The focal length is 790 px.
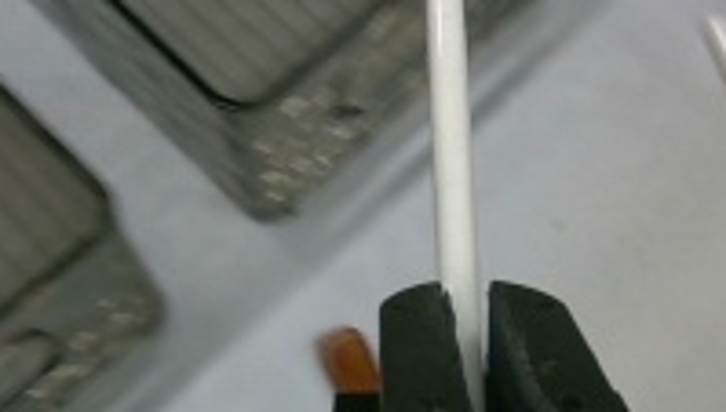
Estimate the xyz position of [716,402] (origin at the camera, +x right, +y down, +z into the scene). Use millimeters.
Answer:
(118, 66, 253)

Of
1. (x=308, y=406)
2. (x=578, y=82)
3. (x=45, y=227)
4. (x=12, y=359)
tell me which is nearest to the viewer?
(x=12, y=359)

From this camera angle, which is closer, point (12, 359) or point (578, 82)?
point (12, 359)

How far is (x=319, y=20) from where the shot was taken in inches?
12.03

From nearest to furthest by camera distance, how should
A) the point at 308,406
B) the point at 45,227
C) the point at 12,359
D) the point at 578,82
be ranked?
1. the point at 12,359
2. the point at 308,406
3. the point at 45,227
4. the point at 578,82

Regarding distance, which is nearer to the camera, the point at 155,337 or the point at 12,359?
the point at 12,359

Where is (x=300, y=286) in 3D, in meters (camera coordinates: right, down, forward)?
(-0.020, 0.027, 0.266)

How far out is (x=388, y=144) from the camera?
0.287 m

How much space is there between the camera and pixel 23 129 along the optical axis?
28.4 cm

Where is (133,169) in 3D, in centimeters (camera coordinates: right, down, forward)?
(-7.9, -1.2, 28.1)

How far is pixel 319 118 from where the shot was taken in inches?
9.28

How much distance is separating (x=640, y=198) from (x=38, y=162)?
0.211 metres

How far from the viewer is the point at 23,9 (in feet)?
1.003

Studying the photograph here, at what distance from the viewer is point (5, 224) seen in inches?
10.67

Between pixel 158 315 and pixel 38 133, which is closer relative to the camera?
pixel 158 315

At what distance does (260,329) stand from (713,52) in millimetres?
202

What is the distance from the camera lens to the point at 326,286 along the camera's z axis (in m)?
0.266

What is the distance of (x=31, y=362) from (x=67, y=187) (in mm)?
83

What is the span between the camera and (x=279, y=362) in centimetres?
25.5

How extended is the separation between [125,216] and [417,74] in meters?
0.110

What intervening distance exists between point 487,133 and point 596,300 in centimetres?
7.2

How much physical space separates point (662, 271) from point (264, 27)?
0.554 ft

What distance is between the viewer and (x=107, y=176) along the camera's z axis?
28.0 cm
